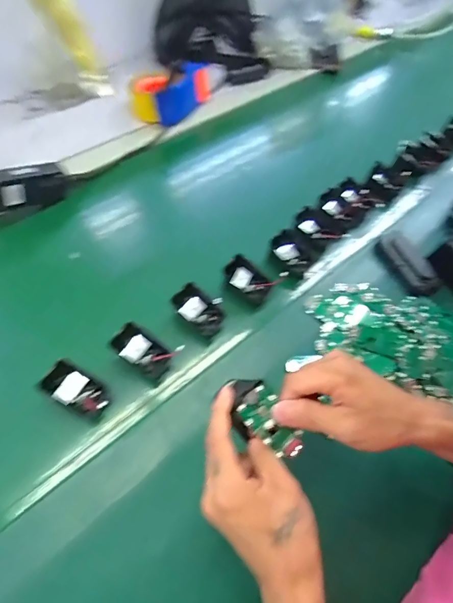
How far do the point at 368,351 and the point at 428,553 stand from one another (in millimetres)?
212

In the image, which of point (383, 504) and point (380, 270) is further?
point (380, 270)

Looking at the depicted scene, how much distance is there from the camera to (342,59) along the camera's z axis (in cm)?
99.9

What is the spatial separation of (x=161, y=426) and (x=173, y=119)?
64.0 cm

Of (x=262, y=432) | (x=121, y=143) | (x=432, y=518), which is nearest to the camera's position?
(x=262, y=432)

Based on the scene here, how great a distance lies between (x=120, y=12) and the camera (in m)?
1.317

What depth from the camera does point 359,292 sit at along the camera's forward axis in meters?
0.517

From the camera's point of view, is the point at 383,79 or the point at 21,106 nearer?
the point at 21,106

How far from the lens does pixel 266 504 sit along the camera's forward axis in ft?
0.876

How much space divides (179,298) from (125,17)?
1370mm

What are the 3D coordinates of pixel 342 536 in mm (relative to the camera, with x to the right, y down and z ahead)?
(119, 241, 375)

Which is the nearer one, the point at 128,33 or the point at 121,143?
the point at 121,143

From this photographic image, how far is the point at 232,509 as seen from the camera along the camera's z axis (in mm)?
258

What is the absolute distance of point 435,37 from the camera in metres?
0.974

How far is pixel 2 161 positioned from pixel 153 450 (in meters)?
0.689

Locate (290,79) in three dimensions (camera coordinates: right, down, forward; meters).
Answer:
(0.157, -0.551, 0.907)

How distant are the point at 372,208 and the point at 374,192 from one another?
0.063m

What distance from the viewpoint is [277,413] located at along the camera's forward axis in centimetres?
30.2

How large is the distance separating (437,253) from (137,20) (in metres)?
1.373

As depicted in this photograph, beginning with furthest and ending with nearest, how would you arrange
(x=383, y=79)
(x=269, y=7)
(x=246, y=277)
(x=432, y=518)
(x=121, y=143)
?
(x=383, y=79) > (x=269, y=7) > (x=121, y=143) > (x=246, y=277) > (x=432, y=518)

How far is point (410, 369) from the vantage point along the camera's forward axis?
1.502ft

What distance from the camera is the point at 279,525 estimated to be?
0.853 ft

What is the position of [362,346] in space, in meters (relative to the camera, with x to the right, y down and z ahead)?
(0.173, 0.057, 0.465)
